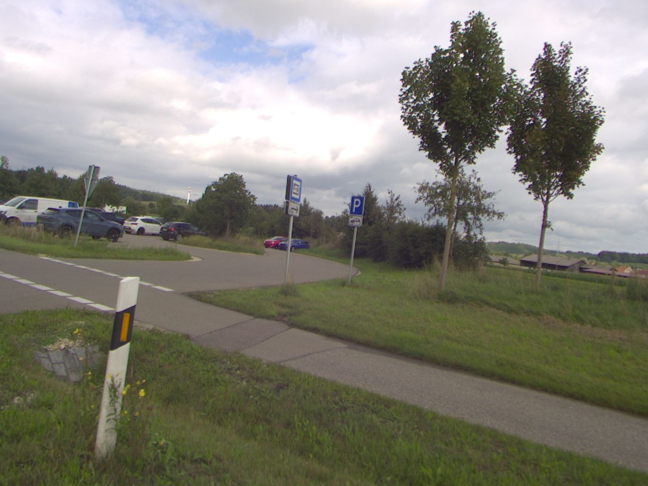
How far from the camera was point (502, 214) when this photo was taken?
22.0m

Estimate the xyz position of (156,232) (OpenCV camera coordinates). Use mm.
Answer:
(-13949, -802, 39226)

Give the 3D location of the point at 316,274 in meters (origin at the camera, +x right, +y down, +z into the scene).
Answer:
(-0.30, 1.29, 20.31)

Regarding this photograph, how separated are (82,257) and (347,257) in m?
26.7

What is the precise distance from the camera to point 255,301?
10.6 m

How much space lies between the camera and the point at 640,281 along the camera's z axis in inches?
534

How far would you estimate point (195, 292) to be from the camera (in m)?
11.1

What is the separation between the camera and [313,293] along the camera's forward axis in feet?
41.3

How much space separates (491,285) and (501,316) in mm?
4468

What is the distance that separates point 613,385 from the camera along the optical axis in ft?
23.4

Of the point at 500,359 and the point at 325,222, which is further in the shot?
the point at 325,222

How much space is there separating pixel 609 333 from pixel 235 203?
2732 centimetres

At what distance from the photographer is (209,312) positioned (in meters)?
9.14

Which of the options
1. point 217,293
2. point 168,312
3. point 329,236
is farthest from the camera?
point 329,236

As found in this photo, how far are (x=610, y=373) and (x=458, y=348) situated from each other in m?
2.29

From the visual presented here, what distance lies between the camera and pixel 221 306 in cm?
997

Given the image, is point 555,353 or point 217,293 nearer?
point 555,353

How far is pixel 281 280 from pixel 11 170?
58689mm

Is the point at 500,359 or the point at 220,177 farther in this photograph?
the point at 220,177

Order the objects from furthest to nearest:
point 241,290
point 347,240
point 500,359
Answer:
point 347,240, point 241,290, point 500,359

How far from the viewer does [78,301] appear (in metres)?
8.18

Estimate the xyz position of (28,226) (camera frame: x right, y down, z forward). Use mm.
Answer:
(-13825, -775, 21830)

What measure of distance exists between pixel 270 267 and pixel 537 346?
1411 cm
